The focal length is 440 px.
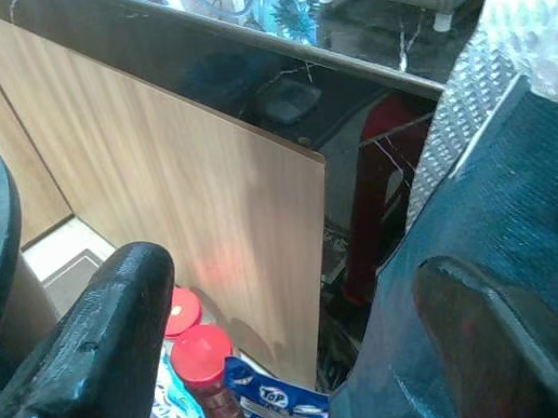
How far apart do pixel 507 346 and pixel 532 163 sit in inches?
4.76

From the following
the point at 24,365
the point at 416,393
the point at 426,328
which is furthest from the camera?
the point at 416,393

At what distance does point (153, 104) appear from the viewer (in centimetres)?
56.6

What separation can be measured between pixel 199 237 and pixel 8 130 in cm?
66.5

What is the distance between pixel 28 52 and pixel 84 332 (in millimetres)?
856

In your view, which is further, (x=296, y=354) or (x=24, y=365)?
(x=296, y=354)

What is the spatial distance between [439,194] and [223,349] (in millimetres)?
611

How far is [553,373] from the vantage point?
62mm

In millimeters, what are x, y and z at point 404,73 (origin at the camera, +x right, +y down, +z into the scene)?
(82, -88, 292)

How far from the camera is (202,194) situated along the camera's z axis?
0.633 meters

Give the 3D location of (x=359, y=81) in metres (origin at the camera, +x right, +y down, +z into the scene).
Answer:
(0.056, -0.090, 0.313)

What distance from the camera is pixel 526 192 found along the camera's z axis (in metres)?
0.176

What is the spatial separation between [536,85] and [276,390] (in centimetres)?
66.0

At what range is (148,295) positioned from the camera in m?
0.080

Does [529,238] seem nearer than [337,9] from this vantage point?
Yes

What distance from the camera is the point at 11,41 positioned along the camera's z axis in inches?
30.51

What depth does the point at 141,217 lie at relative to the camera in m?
0.912

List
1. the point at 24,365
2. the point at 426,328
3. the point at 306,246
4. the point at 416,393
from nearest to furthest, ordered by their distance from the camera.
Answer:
the point at 24,365, the point at 426,328, the point at 416,393, the point at 306,246

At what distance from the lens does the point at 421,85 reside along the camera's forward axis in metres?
0.286

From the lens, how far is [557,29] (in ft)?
0.446

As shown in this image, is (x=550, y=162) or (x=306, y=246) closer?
(x=550, y=162)

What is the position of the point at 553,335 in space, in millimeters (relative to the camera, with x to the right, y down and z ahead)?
(41, 19, 67)

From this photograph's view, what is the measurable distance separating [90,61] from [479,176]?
1.897ft
